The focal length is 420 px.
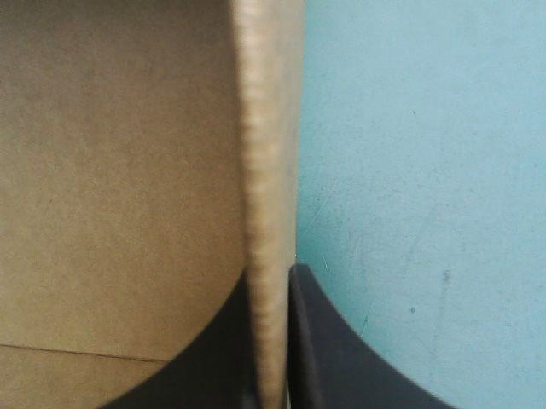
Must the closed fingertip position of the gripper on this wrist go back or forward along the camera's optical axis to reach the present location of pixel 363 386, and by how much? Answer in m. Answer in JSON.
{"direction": "back", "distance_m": 0.057}

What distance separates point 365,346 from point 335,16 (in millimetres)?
406

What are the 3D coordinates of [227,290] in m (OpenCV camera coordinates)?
(-0.018, 0.043, 0.171)

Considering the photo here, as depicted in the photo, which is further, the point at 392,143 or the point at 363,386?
the point at 392,143

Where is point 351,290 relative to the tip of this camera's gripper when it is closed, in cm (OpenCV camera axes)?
(6.4, 5.5, 22.5)

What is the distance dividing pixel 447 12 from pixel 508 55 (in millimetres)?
71

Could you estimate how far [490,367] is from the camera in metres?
0.314

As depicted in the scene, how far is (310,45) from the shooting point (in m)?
0.424

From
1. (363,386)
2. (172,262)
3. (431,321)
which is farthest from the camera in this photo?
(431,321)

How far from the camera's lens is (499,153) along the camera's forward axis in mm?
360

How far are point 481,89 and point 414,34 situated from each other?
0.082 metres

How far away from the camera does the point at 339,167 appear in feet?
1.250

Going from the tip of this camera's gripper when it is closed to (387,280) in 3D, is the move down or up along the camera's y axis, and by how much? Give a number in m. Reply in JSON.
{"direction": "down", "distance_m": 0.046}

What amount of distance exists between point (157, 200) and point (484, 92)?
32.8 cm

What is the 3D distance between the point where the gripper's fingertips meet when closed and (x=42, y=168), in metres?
0.109

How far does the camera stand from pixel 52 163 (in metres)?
0.166

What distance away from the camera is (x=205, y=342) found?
80 mm

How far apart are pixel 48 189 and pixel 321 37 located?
32.7cm

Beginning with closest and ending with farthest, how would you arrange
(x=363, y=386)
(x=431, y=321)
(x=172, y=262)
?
(x=363, y=386), (x=172, y=262), (x=431, y=321)

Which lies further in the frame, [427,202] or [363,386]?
[427,202]

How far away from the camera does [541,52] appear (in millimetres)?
379

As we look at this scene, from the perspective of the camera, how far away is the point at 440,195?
35.8cm

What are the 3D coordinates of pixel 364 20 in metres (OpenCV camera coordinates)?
(0.092, -0.163, 0.420)

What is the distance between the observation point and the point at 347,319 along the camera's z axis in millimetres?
341

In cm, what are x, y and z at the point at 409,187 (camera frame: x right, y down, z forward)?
(11.8, 0.2, 36.5)

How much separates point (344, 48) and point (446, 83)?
0.101 meters

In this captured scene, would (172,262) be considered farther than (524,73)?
No
